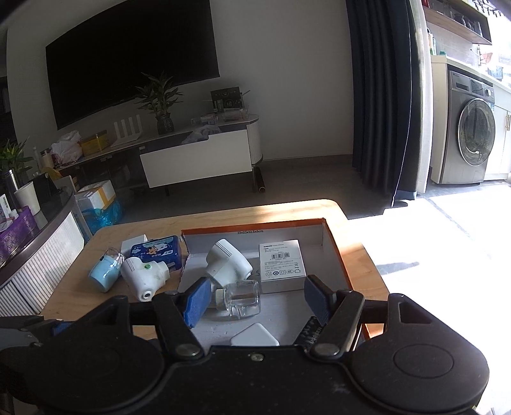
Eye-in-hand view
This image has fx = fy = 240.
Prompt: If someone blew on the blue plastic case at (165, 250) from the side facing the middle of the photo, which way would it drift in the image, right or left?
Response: left

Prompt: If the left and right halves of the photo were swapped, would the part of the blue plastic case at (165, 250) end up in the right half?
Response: yes

